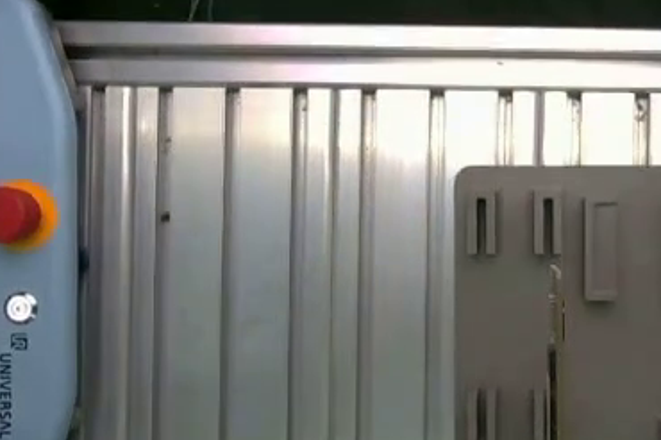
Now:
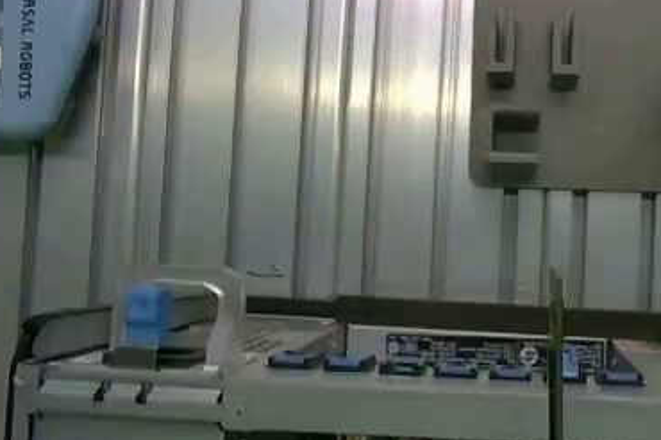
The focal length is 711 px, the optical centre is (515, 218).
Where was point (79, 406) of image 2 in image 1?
out of view
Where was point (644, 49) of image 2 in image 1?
[626, 408]
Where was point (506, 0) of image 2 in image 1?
[486, 363]
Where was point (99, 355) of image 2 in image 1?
out of view
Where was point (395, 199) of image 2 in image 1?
out of view
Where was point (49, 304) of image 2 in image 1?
out of view
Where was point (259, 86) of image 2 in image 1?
out of view
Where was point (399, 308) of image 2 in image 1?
out of view
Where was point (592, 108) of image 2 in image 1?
out of view
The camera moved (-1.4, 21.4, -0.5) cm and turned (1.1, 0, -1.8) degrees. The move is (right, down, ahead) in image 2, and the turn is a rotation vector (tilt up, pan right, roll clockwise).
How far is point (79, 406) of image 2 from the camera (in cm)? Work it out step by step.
Same point in image 1: out of view, so can't triangulate
Depth: about 23.6 cm
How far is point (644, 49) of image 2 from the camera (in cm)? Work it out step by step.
Same point in image 1: (626, 408)
Lens distortion: small
Without the rotation = (626, 408) rotated by (-1.1, 0, 1.8) degrees = (620, 426)
Parallax in y = 426 - 49 = 377 px
Pixels from centre = 426 - 218 = 208 px
Depth = (focal length * move down - pixels from centre * move ahead) / parallax = (711 * 21.4 - 208 * (-0.5)) / 377 = (15215.4 - (-104)) / 377 = 15319.4 / 377 = 40.6 cm
